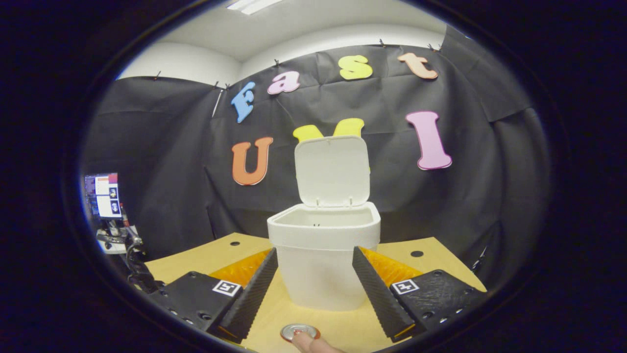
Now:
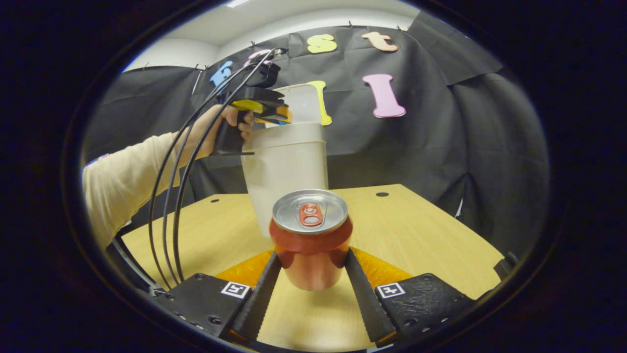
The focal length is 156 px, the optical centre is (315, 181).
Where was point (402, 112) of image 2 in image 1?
[449, 162]
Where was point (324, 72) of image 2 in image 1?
[361, 106]
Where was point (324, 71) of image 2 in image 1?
[360, 104]
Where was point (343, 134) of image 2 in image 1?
[384, 188]
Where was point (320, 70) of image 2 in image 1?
[356, 103]
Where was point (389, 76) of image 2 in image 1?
[434, 115]
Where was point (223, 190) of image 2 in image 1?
[245, 231]
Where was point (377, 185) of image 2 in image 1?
[411, 239]
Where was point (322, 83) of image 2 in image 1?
[360, 122]
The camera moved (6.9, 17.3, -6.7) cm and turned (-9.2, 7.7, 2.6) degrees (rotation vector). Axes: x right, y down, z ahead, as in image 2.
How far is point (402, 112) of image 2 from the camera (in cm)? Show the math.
Match in image 1: (449, 162)
Lens distortion: too large to triangulate
Depth ≈ 59.1 cm
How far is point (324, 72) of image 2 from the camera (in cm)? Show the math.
Match in image 1: (361, 106)
Lens distortion: too large to triangulate
Depth ≈ 67.2 cm
